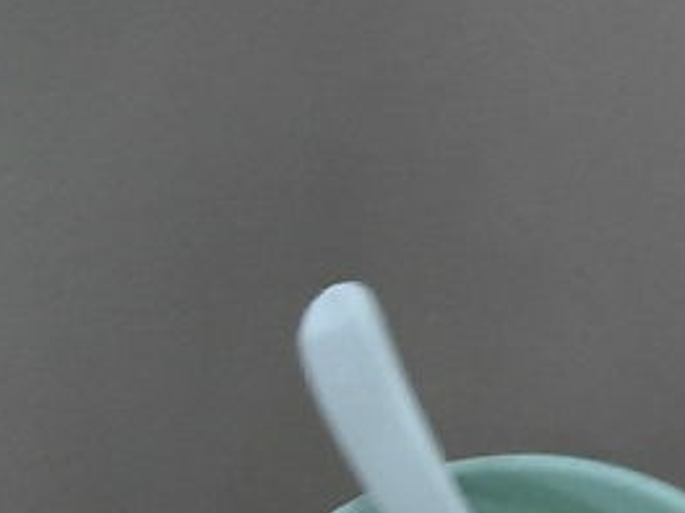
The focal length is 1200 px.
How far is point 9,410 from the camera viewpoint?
1.102 ft

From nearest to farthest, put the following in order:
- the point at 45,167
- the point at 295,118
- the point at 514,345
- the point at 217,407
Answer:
the point at 514,345 < the point at 217,407 < the point at 295,118 < the point at 45,167

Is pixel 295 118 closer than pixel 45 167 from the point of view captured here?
Yes

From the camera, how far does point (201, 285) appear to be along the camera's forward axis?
1.083 feet

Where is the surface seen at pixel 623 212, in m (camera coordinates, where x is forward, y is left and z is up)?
(0.296, -0.070, 0.011)

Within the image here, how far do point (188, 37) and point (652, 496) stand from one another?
206mm

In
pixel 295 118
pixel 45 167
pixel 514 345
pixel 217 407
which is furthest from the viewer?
pixel 45 167

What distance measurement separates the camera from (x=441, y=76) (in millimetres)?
329

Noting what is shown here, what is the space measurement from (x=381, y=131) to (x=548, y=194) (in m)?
0.051

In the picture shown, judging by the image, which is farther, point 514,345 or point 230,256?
point 230,256

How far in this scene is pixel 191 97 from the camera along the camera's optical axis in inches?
13.94

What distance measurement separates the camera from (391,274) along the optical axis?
12.27 inches

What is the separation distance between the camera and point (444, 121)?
0.324 meters

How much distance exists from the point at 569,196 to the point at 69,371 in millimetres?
140

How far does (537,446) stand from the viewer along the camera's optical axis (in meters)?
0.281

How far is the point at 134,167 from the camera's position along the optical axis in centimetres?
35.2

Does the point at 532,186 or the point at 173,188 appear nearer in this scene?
the point at 532,186

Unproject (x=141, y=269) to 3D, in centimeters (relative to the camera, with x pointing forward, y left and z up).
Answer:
(33.8, 5.3, -0.4)

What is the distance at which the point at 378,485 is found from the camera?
230 mm

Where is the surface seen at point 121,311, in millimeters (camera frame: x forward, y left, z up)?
(336, 58, -15)

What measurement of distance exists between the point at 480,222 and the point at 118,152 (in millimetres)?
109

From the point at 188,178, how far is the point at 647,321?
13.4 cm

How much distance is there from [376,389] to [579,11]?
5.38 inches
